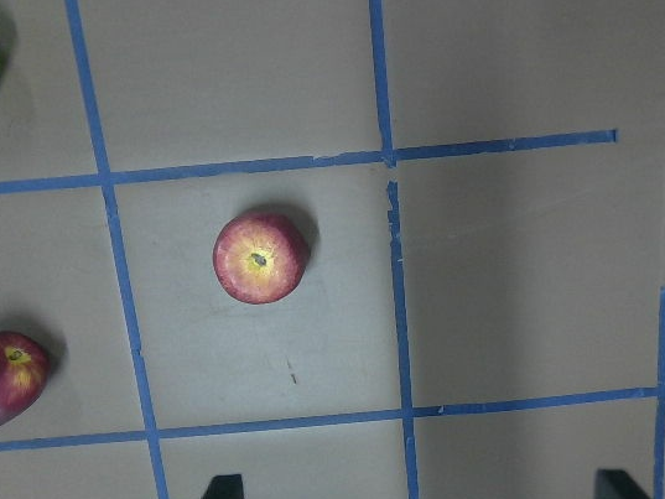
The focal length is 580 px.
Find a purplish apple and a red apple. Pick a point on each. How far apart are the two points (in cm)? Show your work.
Purplish apple: at (4, 379), depth ≈ 47.2 cm
Red apple: at (260, 258), depth ≈ 45.6 cm
Offset in the image plane ≈ 23.6 cm
Depth offset = 47.2 - 45.6 = 1.6 cm
Distance = √(offset in the image plane² + depth offset²) = √(23.6² + 1.6²) = 23.7 cm
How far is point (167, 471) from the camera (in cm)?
57.5
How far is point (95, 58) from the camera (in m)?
0.466
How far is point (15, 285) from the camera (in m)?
0.520
